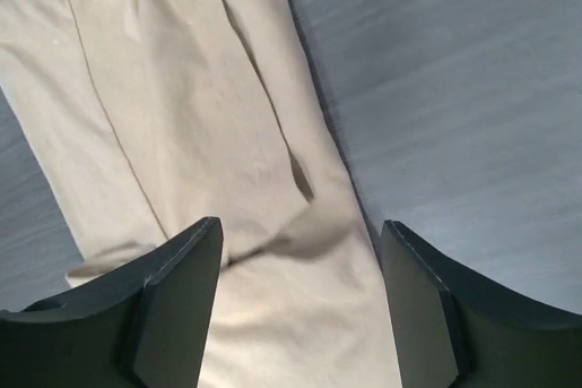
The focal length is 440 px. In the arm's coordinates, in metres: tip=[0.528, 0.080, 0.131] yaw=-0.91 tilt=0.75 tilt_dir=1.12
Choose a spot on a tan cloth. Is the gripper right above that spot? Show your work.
Tan cloth: at (138, 35)
Where the gripper would land: (374, 170)
Error right in the picture: about -0.150 m
Error up in the picture: about 0.073 m
Picture right, in the arm's axes = (cos(yaw), sin(yaw)) = (cos(-0.91), sin(-0.91)) = (0.614, -0.790)
Picture up, in the arm's axes = (-sin(yaw), cos(yaw)) = (0.790, 0.614)
Move = error right * picture right + error up * picture up = -0.150 * (0.614, -0.790) + 0.073 * (0.790, 0.614) = (-0.034, 0.163) m
New position = tip + move = (0.528, 0.080) + (-0.034, 0.163) = (0.494, 0.243) m
Length of the move = sqrt((-0.034)^2 + 0.163^2) = 0.167 m
Lined up (within 0.02 m)? 0.167 >= 0.02, so no
